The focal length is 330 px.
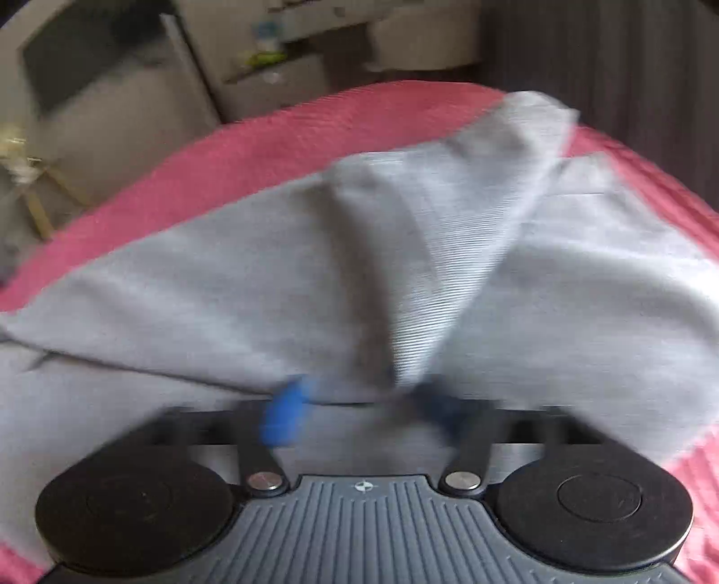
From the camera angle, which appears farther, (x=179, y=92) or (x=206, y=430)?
(x=179, y=92)

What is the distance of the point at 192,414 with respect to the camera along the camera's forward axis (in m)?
0.080

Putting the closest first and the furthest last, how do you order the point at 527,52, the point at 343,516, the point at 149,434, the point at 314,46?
the point at 343,516 → the point at 149,434 → the point at 527,52 → the point at 314,46

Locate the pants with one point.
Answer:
(427,251)

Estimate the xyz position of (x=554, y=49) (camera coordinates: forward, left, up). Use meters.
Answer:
(0.742, -0.633, 0.867)

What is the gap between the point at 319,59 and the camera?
107.0 cm

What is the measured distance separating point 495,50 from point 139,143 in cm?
190.7

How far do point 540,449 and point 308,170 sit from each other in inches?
14.12

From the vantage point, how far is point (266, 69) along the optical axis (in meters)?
1.073

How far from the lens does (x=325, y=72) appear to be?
1.154 metres

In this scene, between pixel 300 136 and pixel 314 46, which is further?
pixel 314 46

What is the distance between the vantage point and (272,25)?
1.115 metres

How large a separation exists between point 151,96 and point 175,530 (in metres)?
2.085

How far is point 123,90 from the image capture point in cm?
120.3

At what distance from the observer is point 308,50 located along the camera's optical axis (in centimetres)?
108.5

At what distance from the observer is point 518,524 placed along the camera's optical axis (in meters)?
0.043

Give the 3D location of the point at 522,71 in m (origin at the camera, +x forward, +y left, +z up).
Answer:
(0.950, -0.600, 0.904)

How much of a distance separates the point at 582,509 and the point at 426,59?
4.499 feet
